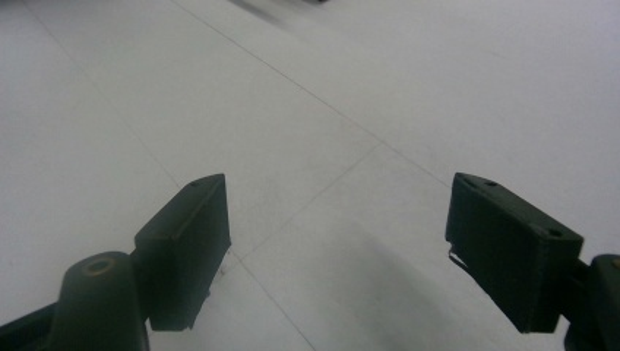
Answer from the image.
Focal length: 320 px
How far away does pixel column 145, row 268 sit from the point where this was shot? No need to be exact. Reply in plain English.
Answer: The photo places pixel column 145, row 268 at a depth of 65 millimetres.
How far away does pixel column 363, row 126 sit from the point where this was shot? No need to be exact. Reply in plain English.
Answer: The photo places pixel column 363, row 126 at a depth of 175 millimetres.
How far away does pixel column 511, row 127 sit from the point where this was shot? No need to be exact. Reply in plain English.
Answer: The photo places pixel column 511, row 127 at a depth of 170 millimetres.
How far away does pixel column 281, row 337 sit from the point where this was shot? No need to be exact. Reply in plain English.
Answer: The photo places pixel column 281, row 337 at a depth of 118 millimetres.
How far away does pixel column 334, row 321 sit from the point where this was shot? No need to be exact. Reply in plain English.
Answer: The photo places pixel column 334, row 321 at a depth of 120 millimetres.
